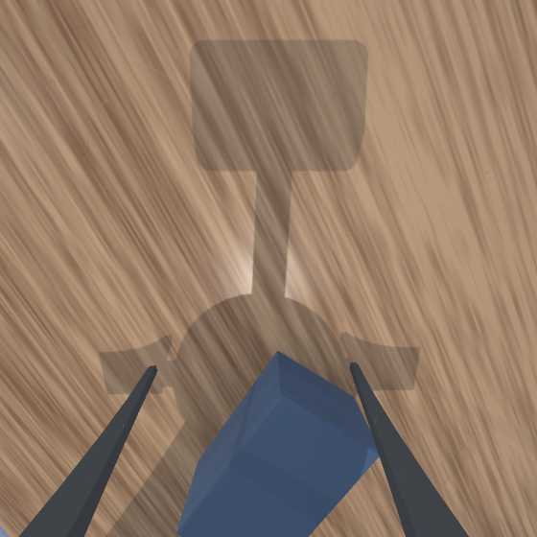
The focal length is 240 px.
the spot at pixel x=503, y=386 sideways distance from gripper = 0.16 m right
the block in-plane TCP correction = 0.01 m right / 0.03 m down
sideways and up-down end effector shift to the spot at pixel x=472, y=382 = 0.14 m right / 0.03 m down
the spot at pixel x=348, y=325 horizontal side vs hand = right
gripper advance needed to reach the spot at pixel x=348, y=325 = 0.03 m
Cam-frame end effector up/down to face the spot at pixel x=503, y=386 = down
